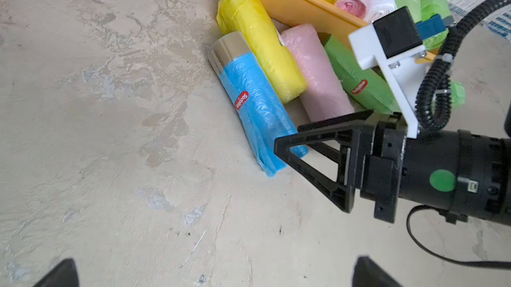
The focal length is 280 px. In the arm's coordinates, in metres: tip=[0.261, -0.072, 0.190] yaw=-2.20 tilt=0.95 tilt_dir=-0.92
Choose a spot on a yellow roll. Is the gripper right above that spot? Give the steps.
Yellow roll: pixel (243, 15)
Where the gripper would land: (143, 255)
Offset right in the picture ≈ 0.083 m
Offset up in the picture ≈ 0.234 m
Picture right, in the arm's axes = (cos(yaw), sin(yaw)) = (cos(-2.20), sin(-2.20)) = (-0.589, -0.808)
Picture up, in the arm's axes = (-sin(yaw), cos(yaw)) = (0.808, -0.589)
Move = offset right × picture right + offset up × picture up = 0.083 × (-0.589, -0.808) + 0.234 × (0.808, -0.589) = (0.140, -0.205) m
New position = tip + move = (0.261, -0.072) + (0.140, -0.205) = (0.401, -0.277) m
Distance to move = √(0.140² + (-0.205)²) = 0.248 m
Lined up (within 0.02 m)? 0.248 ≥ 0.02, so no
